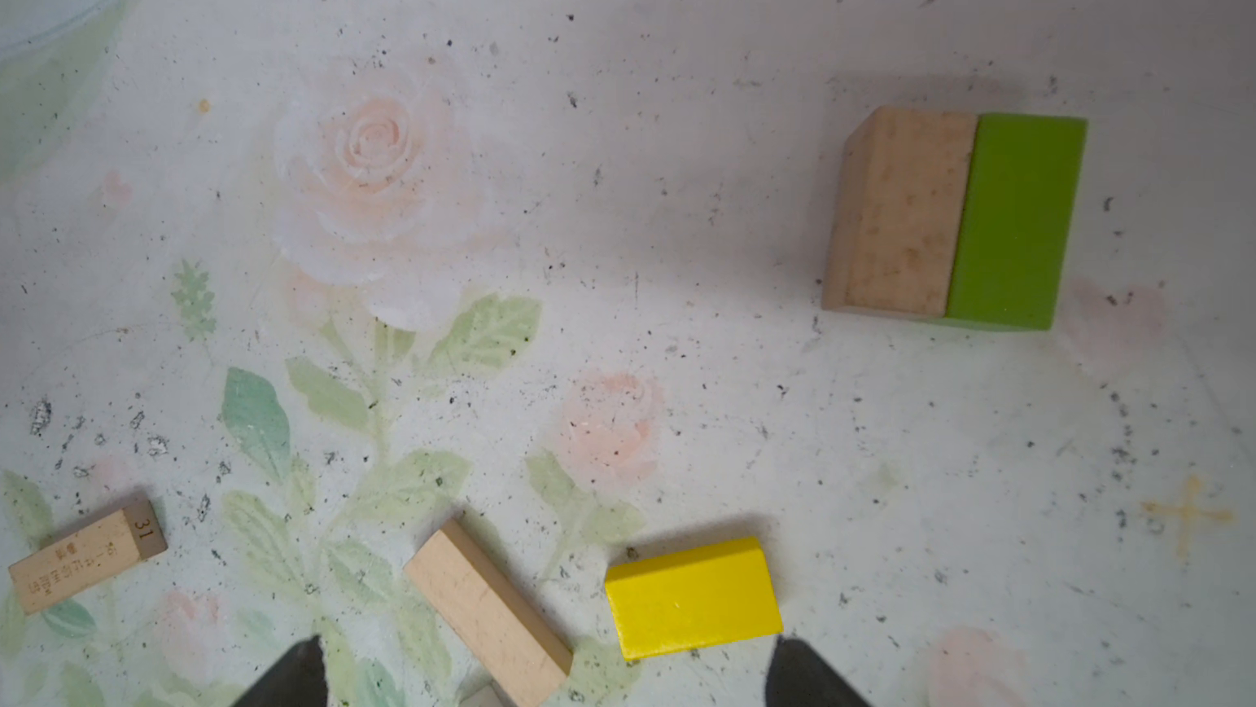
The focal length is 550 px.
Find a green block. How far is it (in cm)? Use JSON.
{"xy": [1026, 159], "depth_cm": 16.6}
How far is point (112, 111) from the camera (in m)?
0.261
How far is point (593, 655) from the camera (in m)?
0.227
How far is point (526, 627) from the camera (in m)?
0.218
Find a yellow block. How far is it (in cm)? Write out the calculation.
Location: (695, 597)
Opposite edges: (613, 617), (771, 583)
Size in pixels = √((771 − 613)² + (617 − 583)²) = 162 px
Physical size ≈ 5.9 cm
Distance from the camera = focal length × physical size / size in pixels = 550 × 5.9 / 162 = 20.0 cm
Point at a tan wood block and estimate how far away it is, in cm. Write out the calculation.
Location: (527, 658)
Opposite edges: (426, 542), (555, 690)
Size in pixels = √((555 − 426)² + (690 − 542)²) = 196 px
Physical size ≈ 7.4 cm
Distance from the camera = focal length × physical size / size in pixels = 550 × 7.4 / 196 = 20.8 cm
